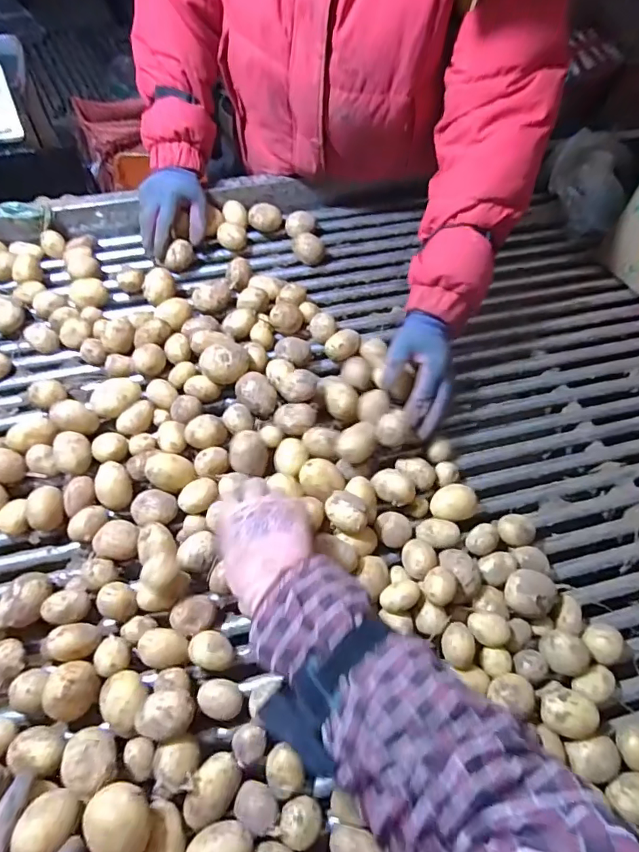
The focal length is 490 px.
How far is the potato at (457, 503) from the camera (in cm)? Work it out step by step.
Opposite edges: (429, 503), (478, 503)
Real size ≈ 5.7 cm
Apparent size = 478 - 429 = 49 px
Distance from the camera = focal length * real size / apparent size = 490 * 5.7 / 49 = 57.0 cm
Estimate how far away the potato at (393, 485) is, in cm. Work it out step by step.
Opposite edges: (373, 487), (415, 487)
Real size ≈ 4.8 cm
Apparent size = 415 - 373 = 42 px
Distance from the camera = focal length * real size / apparent size = 490 * 4.8 / 42 = 56.0 cm
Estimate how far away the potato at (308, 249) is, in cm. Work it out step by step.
Opposite edges: (308, 232), (308, 266)
Real size ≈ 5.3 cm
Apparent size = 266 - 232 = 34 px
Distance from the camera = focal length * real size / apparent size = 490 * 5.3 / 34 = 76.4 cm
